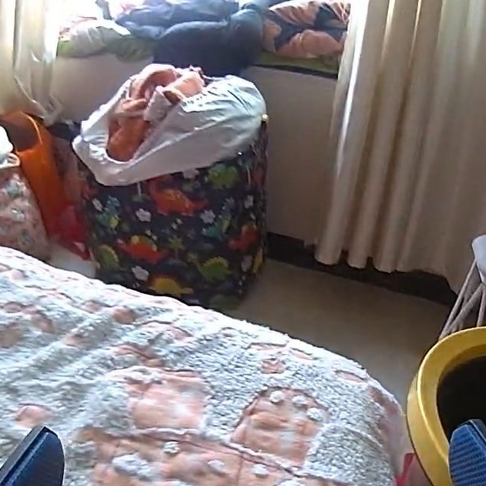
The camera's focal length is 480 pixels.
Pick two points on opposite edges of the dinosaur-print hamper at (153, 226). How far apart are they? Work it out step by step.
Physical size ≈ 50.2 cm
Endpoints: (89, 236), (265, 211)
Apparent size = √((265 - 89)² + (236 - 211)²) = 178 px
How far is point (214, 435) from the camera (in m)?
0.291
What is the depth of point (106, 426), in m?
0.277
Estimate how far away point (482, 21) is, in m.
1.002
